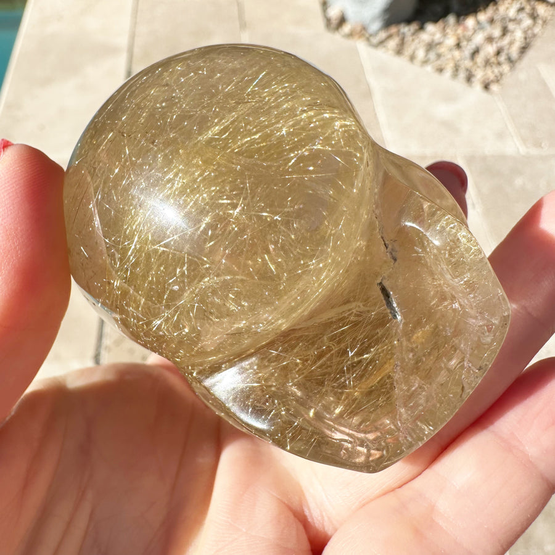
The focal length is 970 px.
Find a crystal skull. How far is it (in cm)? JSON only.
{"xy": [280, 257], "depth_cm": 14.2}
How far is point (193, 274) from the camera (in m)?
0.142
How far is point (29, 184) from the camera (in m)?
0.151
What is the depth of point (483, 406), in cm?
15.7
